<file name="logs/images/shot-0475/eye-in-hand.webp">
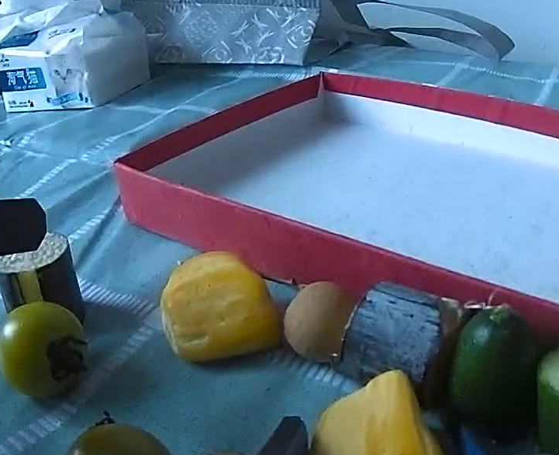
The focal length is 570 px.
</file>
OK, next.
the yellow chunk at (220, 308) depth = 7.8 inches.
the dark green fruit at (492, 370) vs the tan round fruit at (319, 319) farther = The tan round fruit.
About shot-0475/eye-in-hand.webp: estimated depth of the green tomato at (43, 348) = 7.1 inches.
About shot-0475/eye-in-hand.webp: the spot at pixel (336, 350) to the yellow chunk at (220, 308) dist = 1.7 inches.
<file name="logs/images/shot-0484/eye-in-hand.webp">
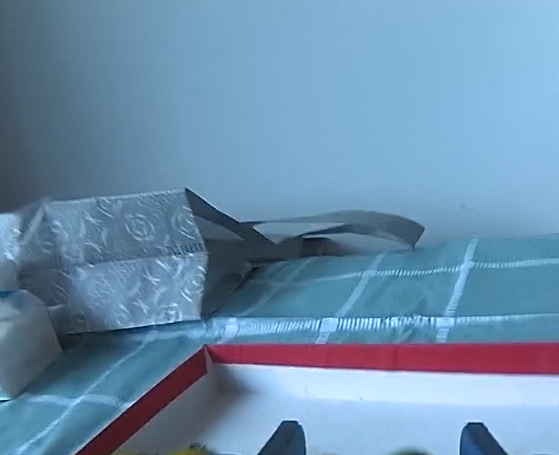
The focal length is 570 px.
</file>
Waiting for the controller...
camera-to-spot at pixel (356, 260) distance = 22.0 inches.
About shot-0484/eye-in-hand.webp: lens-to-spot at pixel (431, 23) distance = 25.0 inches.
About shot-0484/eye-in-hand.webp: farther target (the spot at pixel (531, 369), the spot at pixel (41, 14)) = The spot at pixel (41, 14).
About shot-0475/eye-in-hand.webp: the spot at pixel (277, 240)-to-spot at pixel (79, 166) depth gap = 6.1 inches.
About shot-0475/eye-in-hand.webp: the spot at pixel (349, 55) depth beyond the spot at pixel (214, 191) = 9.9 inches.
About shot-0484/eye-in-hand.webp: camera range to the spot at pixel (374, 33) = 26.3 inches.
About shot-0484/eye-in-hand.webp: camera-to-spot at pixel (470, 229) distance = 27.0 inches.
